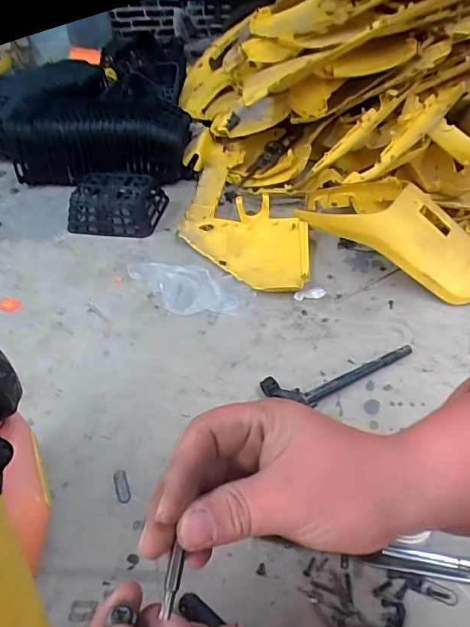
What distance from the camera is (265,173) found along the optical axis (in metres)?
1.745

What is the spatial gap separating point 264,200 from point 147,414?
0.856 meters

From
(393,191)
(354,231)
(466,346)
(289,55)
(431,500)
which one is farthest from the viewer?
(289,55)

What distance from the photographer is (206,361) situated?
111.7 centimetres

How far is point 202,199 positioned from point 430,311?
87.0 cm

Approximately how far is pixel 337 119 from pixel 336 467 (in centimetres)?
175.0

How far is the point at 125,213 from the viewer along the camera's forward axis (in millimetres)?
1492

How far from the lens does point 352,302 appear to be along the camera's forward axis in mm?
1239

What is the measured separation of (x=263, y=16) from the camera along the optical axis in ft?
6.295

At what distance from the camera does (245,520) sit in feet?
0.680

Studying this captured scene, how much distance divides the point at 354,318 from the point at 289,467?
101.4cm

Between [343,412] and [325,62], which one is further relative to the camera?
[325,62]

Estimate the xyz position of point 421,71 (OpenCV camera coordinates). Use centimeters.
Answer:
(65.2, -84.7, 159.7)

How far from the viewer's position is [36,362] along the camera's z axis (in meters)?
1.119

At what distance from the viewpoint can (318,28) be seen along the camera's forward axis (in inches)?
71.86

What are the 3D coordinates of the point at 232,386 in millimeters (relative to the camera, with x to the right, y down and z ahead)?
(-6, 165, 1027)

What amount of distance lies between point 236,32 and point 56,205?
3.801 ft

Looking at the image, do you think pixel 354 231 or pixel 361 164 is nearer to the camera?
pixel 354 231

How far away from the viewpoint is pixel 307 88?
1663 millimetres

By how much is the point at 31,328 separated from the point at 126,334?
0.264m

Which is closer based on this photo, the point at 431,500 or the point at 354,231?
the point at 431,500

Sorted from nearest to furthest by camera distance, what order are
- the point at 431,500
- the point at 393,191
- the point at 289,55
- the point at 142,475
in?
the point at 431,500, the point at 142,475, the point at 393,191, the point at 289,55

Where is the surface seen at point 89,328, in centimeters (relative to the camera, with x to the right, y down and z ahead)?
(-38.7, 4.1, 120.9)
